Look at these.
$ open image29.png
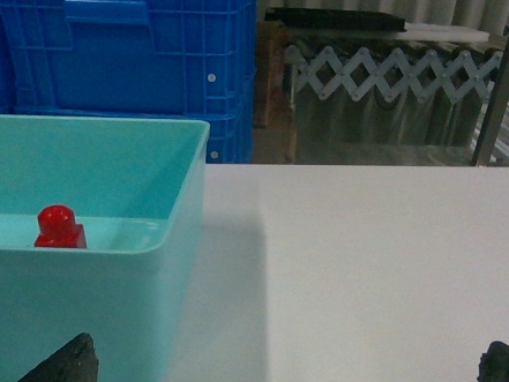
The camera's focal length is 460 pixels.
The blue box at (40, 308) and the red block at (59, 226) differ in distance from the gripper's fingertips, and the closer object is the blue box.
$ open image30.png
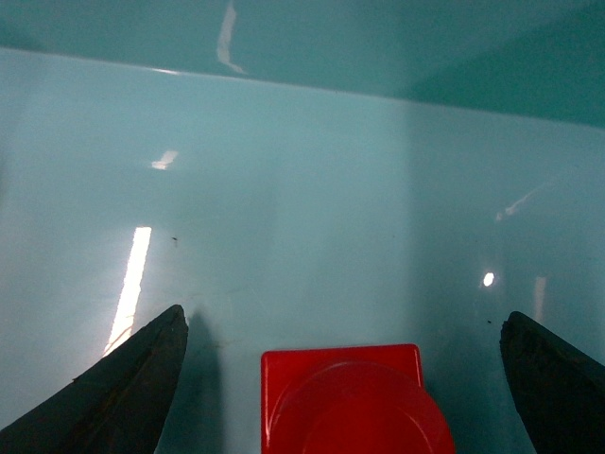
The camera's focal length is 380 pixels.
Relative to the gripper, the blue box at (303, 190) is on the left.
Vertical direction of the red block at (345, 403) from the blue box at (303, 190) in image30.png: down
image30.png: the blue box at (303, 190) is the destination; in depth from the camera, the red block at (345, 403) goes farther
